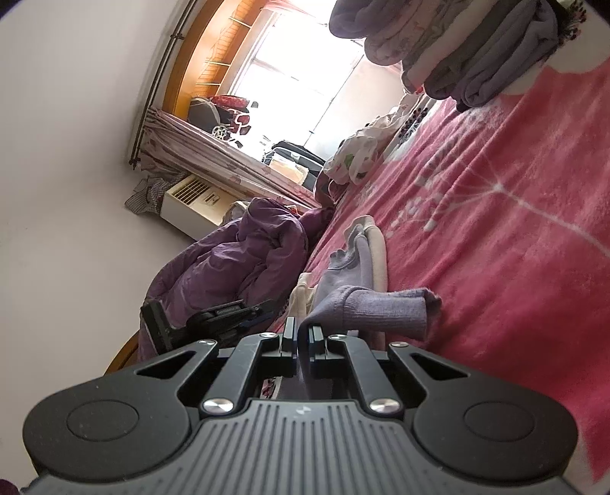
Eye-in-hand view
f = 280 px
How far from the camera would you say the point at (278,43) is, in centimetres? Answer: 286 cm.
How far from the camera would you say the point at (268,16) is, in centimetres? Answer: 259 cm.
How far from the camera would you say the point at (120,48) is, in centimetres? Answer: 142 cm.
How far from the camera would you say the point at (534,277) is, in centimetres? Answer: 11 cm.
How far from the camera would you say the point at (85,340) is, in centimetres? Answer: 131 cm.
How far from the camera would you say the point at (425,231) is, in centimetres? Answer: 25 cm.
